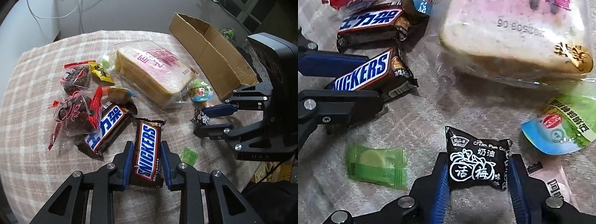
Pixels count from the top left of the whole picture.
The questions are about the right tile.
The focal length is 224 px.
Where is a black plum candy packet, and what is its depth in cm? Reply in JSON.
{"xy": [477, 166], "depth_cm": 10.8}
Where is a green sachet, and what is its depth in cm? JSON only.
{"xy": [375, 166], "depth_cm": 12.7}
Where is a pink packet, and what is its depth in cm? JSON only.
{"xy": [555, 181], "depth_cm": 11.8}
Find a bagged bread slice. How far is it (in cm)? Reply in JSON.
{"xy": [511, 12], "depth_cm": 10.9}
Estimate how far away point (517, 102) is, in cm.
13.4
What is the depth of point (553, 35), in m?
0.102
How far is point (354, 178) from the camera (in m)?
0.130
